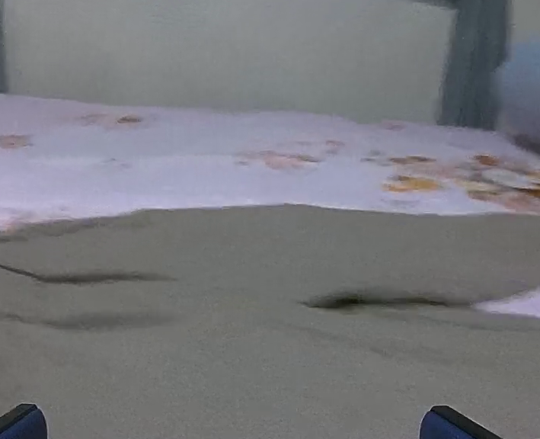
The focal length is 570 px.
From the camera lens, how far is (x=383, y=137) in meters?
1.18

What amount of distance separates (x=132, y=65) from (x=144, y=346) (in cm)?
157.5

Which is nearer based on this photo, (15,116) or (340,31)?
(15,116)

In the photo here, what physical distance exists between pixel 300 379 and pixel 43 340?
160mm

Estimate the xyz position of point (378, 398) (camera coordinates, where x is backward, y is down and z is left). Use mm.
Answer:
(-321, 104, -65)

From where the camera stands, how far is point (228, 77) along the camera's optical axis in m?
1.82

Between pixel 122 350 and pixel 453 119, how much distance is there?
179.9cm

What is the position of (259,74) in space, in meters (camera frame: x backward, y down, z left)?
(-1.833, -0.478, 0.032)

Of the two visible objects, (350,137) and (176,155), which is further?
(350,137)

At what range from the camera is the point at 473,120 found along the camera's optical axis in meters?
1.88

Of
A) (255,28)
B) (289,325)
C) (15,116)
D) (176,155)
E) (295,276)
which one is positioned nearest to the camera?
(289,325)

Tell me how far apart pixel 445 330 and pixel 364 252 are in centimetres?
13.4

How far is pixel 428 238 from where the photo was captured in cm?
58.9

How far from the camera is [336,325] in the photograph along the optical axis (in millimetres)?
390

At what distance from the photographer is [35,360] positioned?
30.8 centimetres

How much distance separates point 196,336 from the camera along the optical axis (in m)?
0.36

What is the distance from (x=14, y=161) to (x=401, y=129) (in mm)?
910

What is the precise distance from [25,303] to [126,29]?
5.069 ft

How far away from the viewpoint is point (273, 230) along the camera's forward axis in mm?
553

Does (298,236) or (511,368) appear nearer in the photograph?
(511,368)

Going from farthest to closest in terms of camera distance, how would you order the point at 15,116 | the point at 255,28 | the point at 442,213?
the point at 255,28 → the point at 15,116 → the point at 442,213

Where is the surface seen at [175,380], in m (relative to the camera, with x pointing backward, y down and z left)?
(-0.313, 0.092, 0.054)

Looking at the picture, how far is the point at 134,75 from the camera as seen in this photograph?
5.804 ft
